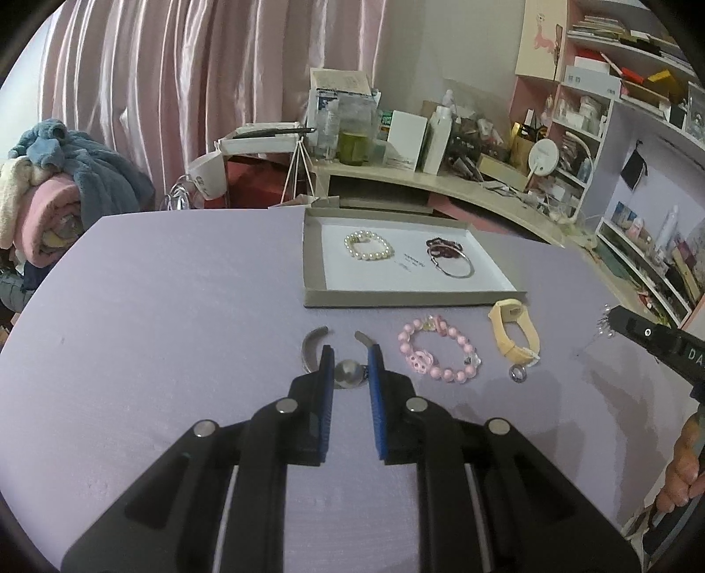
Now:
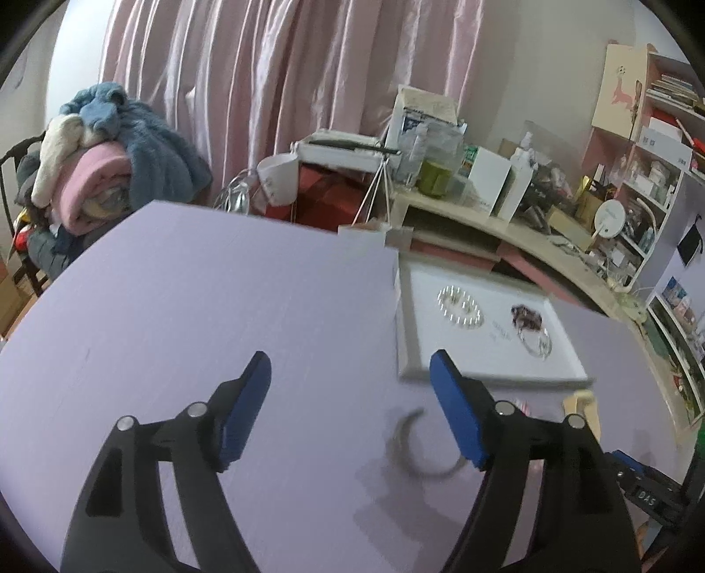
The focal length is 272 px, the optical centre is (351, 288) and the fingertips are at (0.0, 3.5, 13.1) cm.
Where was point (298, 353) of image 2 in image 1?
[223, 305]
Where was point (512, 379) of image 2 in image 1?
[422, 293]
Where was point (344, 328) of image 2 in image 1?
[256, 277]
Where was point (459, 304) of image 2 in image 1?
[367, 243]
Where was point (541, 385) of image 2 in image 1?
[460, 300]
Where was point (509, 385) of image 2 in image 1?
[421, 304]
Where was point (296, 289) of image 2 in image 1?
[217, 256]
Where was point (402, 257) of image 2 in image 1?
[309, 214]
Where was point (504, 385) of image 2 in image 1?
[416, 304]
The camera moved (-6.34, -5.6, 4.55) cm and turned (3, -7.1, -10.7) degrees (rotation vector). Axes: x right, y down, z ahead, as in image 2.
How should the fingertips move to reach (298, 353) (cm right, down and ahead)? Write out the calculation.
Match in image 1: (223, 305)
Lens distortion: too large to triangulate
Estimated depth ≈ 24.3 cm
Right of the camera ≈ -4.9 cm
Down from the camera ≈ 6.1 cm
Offset = (right, down, depth) − fingertips = (-4.9, 6.1, 24.3) − (0.0, 3.5, 13.1) = (-4.9, 2.6, 11.2) cm
If I closed now, would that point be between the fingertips? no
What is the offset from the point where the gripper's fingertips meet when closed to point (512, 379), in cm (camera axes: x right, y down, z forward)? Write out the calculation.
Match in image 1: (422, 293)
Lens distortion: too large to triangulate
Estimated depth ≈ 23.2 cm
Right of the camera ≈ 16.5 cm
Down from the camera ≈ 9.4 cm
Offset = (right, down, depth) − fingertips = (16.5, 9.4, 23.2) − (0.0, 3.5, 13.1) = (16.5, 5.9, 10.1) cm
If I closed now, would that point be between the fingertips? no
